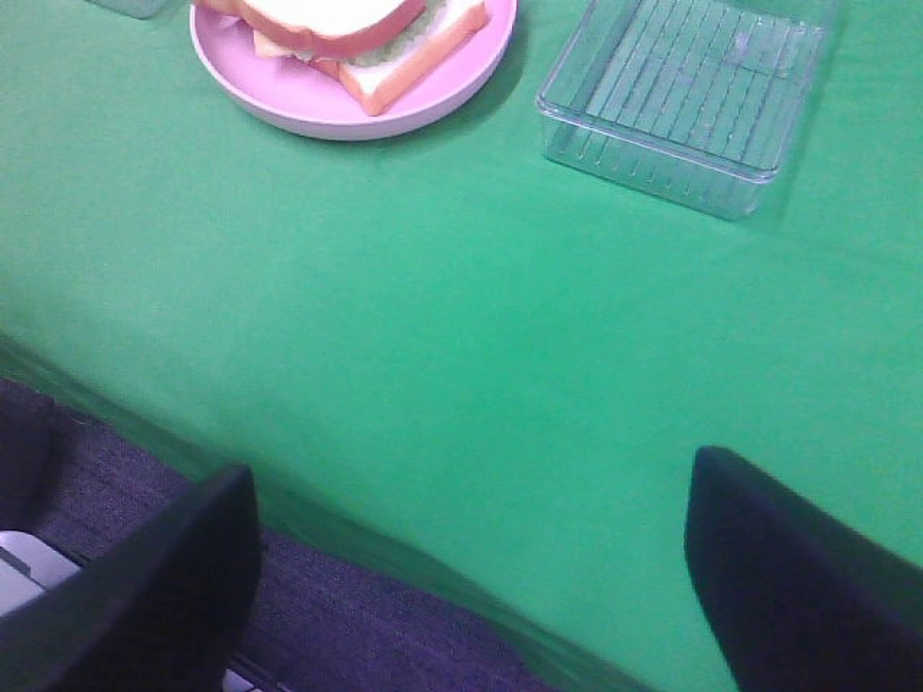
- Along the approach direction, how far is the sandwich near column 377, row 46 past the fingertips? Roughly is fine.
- For the fingertips to be even with the sandwich near column 377, row 46, the arm must advance 0.36 m.
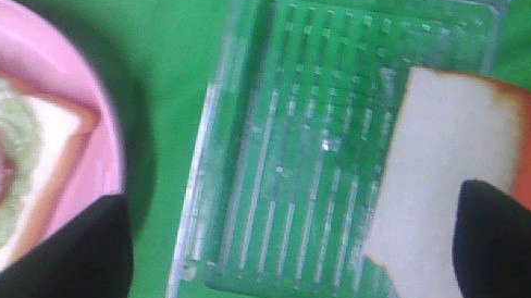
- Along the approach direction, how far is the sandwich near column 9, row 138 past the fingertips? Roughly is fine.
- For the fingertips to be even with the sandwich near column 9, row 138, the arm must advance 0.17 m.
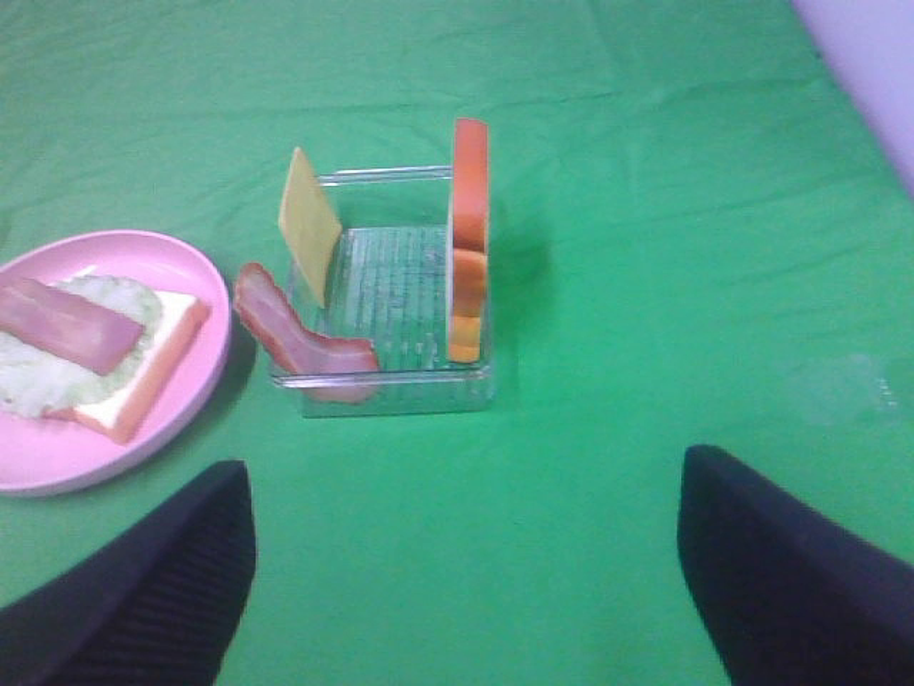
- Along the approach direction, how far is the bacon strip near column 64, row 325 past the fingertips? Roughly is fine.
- For the fingertips to be even with the bacon strip near column 64, row 325, the arm must advance 0.35 m.
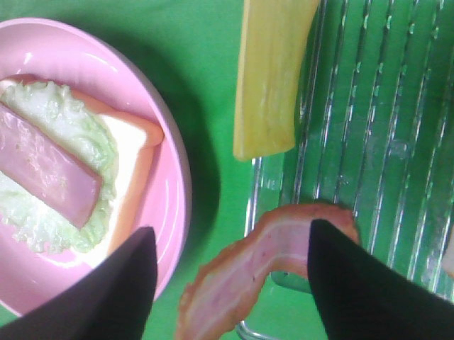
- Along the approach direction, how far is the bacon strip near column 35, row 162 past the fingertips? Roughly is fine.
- For the fingertips to be even with the bacon strip near column 35, row 162, the arm must advance 0.12 m.
